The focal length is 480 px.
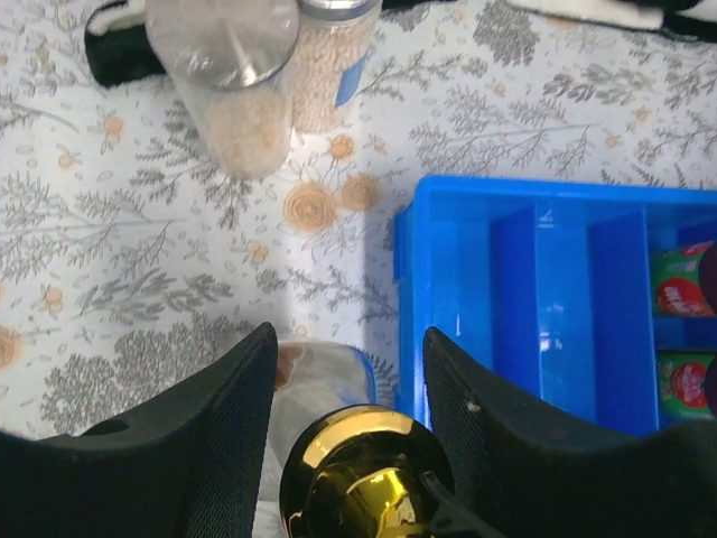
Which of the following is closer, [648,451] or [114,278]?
[648,451]

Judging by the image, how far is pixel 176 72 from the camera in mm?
213

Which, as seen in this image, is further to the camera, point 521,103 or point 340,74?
point 521,103

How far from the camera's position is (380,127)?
0.384 metres

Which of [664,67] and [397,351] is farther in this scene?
[664,67]

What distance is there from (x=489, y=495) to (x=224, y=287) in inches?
11.93

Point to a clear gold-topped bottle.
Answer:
(363, 478)

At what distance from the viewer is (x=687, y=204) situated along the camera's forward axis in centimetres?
32.4

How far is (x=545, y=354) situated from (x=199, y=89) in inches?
12.12

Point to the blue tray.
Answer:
(541, 303)

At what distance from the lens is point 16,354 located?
12.84 inches

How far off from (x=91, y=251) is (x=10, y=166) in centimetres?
8.3

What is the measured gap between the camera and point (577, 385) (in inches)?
14.85

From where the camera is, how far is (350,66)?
0.955ft

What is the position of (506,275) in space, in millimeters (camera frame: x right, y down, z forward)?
(111, 5, 360)

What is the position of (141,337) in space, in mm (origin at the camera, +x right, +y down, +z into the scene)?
(-154, 49, 339)

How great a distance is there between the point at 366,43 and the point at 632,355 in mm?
279

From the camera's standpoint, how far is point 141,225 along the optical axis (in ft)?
1.143

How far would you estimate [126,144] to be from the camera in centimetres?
35.4
